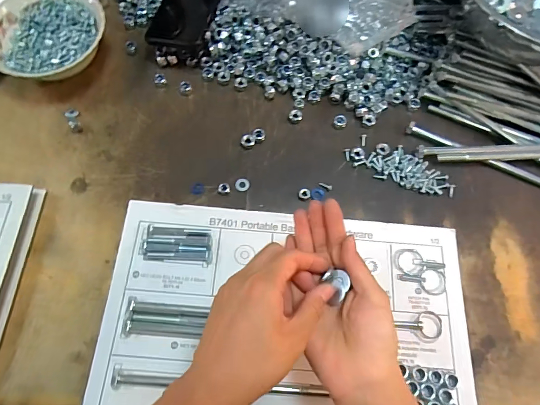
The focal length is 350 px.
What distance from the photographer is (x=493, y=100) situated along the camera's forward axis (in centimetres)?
46.1

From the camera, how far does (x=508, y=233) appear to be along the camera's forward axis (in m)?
0.42

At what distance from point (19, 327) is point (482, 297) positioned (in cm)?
49.7

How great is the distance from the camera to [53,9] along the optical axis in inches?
18.37

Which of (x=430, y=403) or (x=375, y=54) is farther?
(x=375, y=54)

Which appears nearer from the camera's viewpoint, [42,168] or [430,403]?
[430,403]

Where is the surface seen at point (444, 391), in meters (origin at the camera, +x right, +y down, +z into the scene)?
(0.170, 0.184, 0.343)

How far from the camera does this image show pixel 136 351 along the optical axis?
36.1cm

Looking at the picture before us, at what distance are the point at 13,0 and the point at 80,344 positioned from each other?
443 mm

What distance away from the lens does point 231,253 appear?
39.6 cm

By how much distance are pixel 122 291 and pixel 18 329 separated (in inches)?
4.31

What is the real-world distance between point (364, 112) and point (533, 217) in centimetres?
24.3

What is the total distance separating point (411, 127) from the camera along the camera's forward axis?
453 mm

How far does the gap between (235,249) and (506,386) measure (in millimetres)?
312

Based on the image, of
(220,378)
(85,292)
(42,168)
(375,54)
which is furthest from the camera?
(375,54)

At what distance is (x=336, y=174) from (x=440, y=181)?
130mm

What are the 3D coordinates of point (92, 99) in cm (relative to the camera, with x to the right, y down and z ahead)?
(-23.6, -13.7, 46.8)

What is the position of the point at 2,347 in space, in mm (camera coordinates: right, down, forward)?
(-269, 146, 354)

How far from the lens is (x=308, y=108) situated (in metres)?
0.47

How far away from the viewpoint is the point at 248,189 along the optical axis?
1.394ft

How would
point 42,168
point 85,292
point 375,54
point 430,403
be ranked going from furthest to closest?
point 375,54 → point 42,168 → point 85,292 → point 430,403

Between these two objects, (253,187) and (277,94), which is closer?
(253,187)

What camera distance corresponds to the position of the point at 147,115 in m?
0.46
